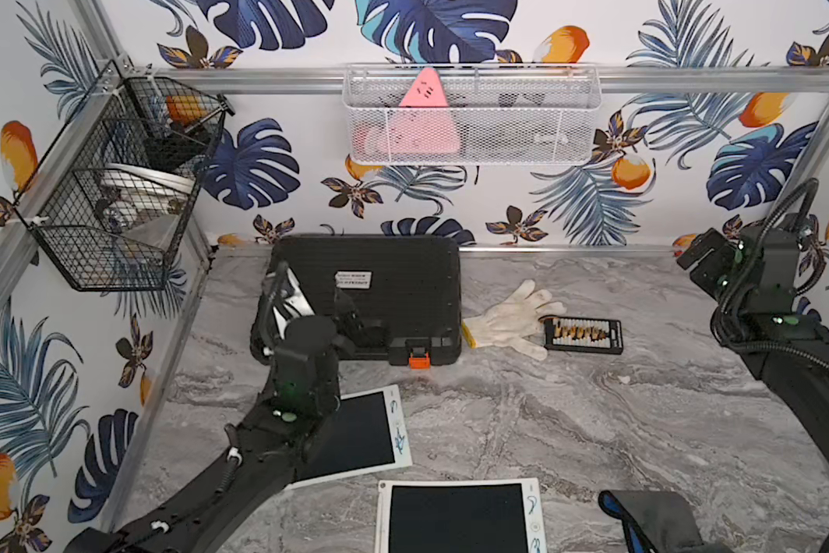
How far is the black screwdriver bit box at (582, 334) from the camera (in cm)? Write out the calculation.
Edge pixels: (541, 332), (624, 337)
Real size ≈ 15.2 cm
Size in the image = √((624 - 541)² + (337 - 332)²) = 83 px
Focal length ≈ 580 px
Depth = focal length × real size / size in the image = 580 × 15.2 / 83 = 106.2 cm
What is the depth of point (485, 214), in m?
1.223
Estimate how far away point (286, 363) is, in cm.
62.5
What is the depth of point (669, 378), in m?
1.048
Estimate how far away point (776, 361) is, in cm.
59.2
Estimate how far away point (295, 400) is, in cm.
65.1
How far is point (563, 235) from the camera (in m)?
1.265
